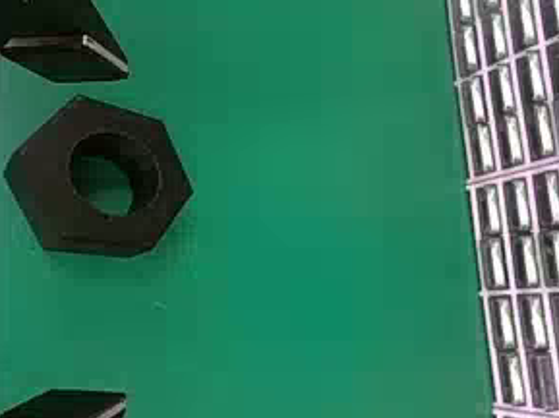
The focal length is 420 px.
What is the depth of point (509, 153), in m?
0.593
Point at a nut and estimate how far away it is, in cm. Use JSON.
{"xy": [33, 198], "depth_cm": 21.7}
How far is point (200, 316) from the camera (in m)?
0.318
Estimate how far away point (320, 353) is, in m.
0.392
